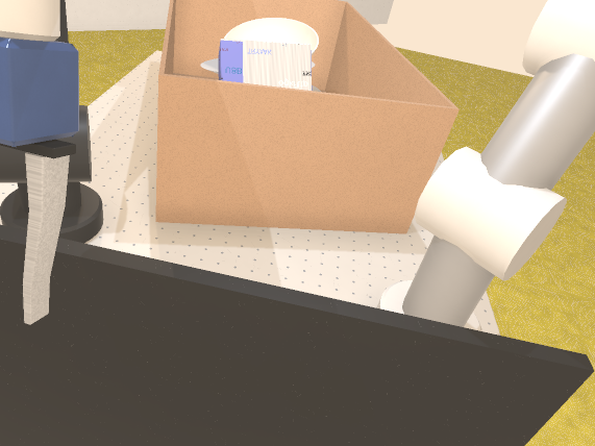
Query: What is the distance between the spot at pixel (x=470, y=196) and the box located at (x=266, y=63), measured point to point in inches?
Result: ~14.8in.
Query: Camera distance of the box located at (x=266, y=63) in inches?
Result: ~27.1in.
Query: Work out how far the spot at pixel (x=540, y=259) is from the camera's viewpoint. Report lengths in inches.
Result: ~92.8in.
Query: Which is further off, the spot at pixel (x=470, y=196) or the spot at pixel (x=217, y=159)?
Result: The spot at pixel (x=217, y=159).
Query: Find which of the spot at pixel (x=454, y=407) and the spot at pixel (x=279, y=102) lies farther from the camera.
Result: The spot at pixel (x=279, y=102).
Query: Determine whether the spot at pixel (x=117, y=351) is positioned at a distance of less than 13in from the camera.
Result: Nope.
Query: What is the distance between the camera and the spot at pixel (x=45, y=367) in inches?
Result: ~22.2in.
